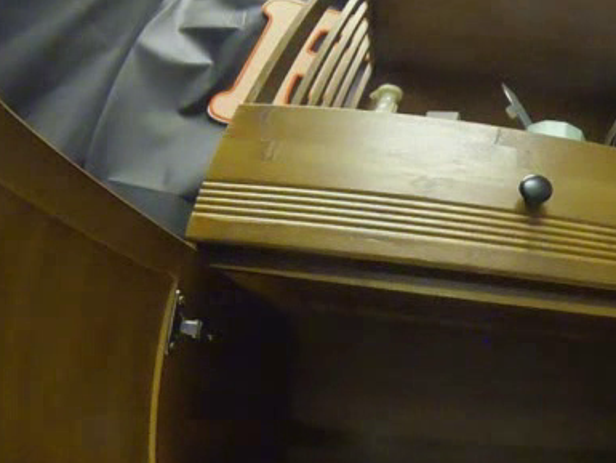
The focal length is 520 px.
The camera sees the shoe cabinet located at (506, 369) at a depth of 24 in.
Between the surface at (573, 68) and the surface at (570, 193), the one that comes first in depth is the surface at (570, 193).
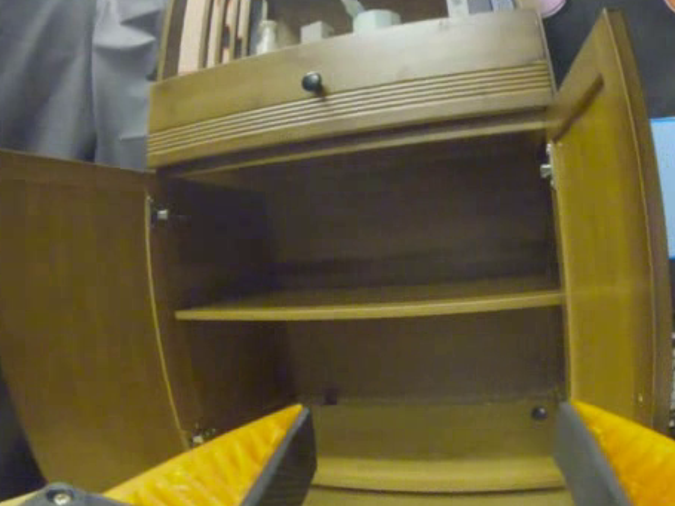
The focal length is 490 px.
The camera sees the surface at (67, 43) at a depth of 38 in.
Between the surface at (644, 269) and the surface at (475, 131), the one that comes first in depth is the surface at (644, 269).
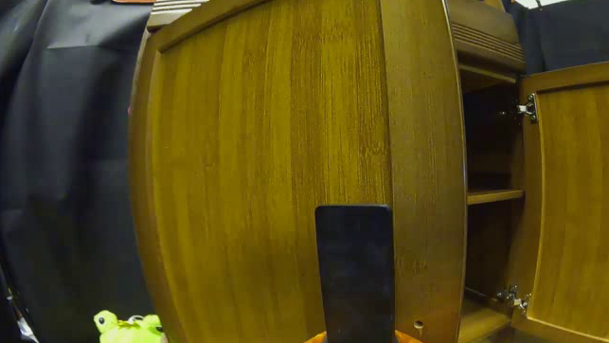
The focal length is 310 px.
The camera sees the surface at (564, 141) at a depth of 12 in.
Between the surface at (289, 239) and the surface at (174, 171), the one that comes first in depth is the surface at (289, 239).
